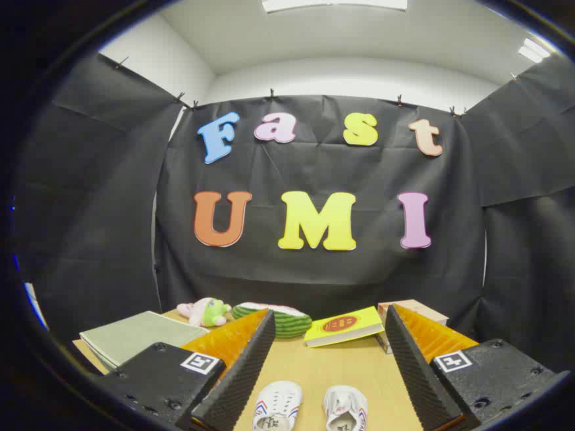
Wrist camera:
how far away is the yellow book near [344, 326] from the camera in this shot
About 60.5 cm.
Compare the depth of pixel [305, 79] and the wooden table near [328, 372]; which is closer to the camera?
The wooden table near [328, 372].
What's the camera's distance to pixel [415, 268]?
About 84.8 cm.
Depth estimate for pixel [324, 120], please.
About 102.0 cm.
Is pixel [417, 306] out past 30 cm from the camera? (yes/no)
Yes.
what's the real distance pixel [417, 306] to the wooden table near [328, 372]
About 46.1 cm.
